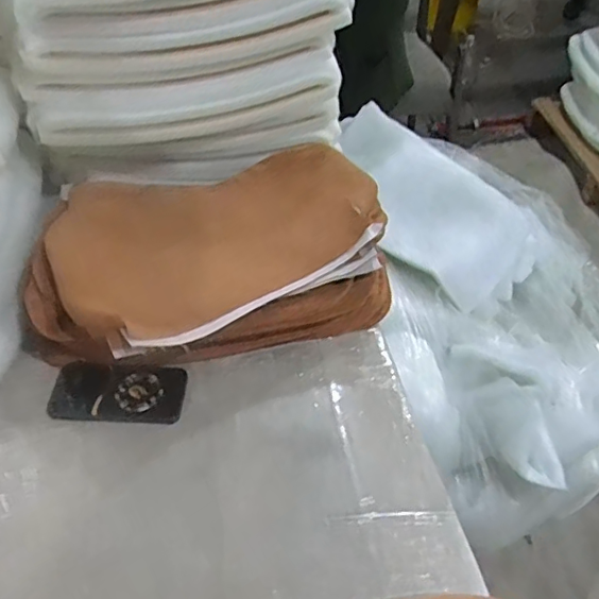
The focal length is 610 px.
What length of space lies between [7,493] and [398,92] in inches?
57.41

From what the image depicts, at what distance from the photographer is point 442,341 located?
125.1 centimetres

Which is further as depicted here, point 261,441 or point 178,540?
point 261,441

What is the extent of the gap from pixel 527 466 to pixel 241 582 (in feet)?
2.155

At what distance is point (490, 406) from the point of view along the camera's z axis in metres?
1.142

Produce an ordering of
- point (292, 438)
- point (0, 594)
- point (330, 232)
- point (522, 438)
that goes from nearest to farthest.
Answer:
1. point (0, 594)
2. point (292, 438)
3. point (330, 232)
4. point (522, 438)

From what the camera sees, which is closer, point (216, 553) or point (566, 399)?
point (216, 553)

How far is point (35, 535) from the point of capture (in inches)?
25.60

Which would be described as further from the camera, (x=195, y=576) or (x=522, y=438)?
(x=522, y=438)

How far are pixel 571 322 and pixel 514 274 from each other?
0.176 metres

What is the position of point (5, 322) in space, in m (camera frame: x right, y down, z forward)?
(-0.385, 0.030, 0.793)

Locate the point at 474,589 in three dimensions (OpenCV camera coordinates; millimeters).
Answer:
(183, 304, 633)

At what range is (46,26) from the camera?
2.562 feet

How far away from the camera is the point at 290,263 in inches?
31.32

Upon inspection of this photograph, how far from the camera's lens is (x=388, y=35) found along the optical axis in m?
1.578

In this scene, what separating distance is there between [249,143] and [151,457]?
0.525 m

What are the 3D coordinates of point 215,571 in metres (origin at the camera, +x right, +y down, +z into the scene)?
(-0.089, 0.287, 0.637)

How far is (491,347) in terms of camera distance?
1.206m

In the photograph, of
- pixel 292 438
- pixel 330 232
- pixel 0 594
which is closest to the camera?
pixel 0 594

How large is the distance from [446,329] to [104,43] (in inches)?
32.99

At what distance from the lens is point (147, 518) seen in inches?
26.22

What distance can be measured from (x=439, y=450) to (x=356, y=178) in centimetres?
57.9

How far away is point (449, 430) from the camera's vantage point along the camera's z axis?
45.34 inches
